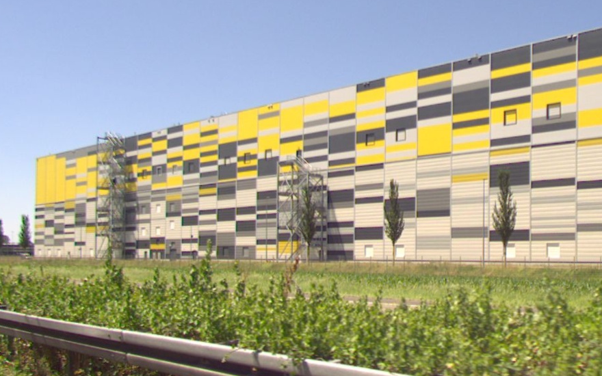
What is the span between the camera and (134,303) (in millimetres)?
7328

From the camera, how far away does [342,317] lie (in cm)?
667

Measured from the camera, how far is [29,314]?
26.0ft

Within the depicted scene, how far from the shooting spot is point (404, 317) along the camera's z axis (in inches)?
242

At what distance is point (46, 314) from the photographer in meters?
7.84

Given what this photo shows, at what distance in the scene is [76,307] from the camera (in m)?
7.56

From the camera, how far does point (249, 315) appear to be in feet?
25.0
